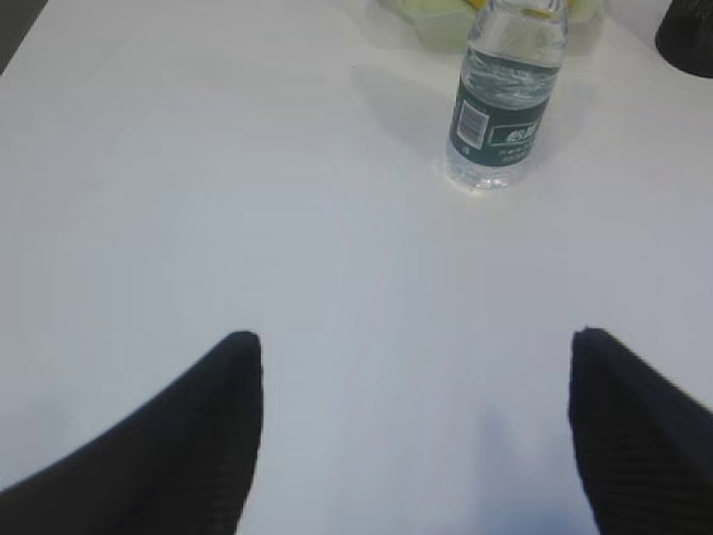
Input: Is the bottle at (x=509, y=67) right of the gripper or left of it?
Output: right
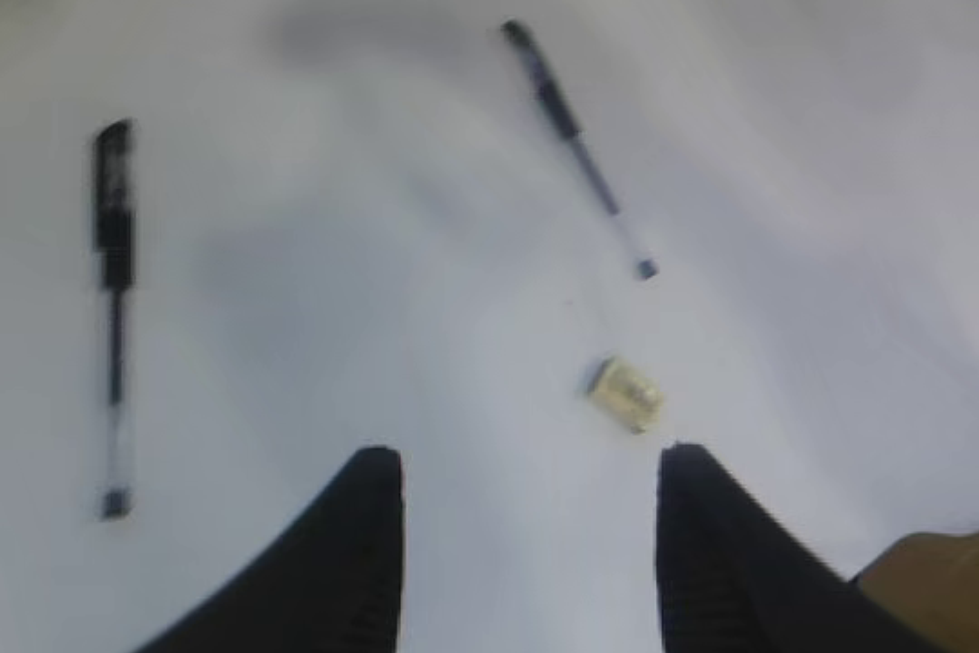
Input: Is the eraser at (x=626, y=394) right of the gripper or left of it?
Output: right
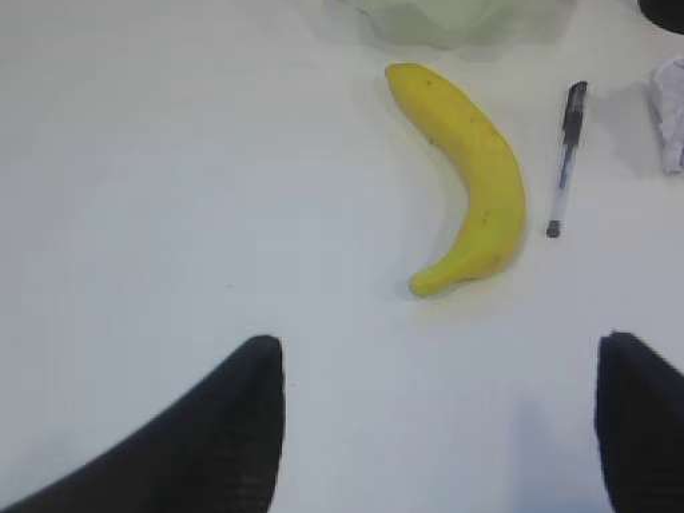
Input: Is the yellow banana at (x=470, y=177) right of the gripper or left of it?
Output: right
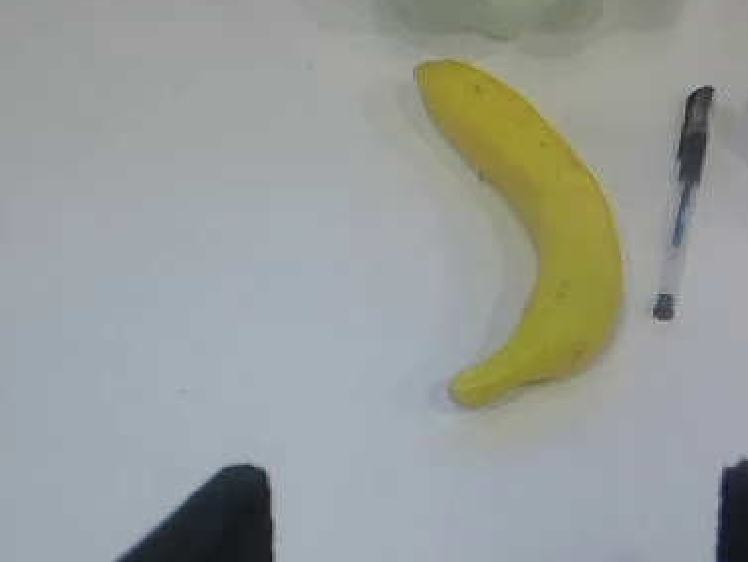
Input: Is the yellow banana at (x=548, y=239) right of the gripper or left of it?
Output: right
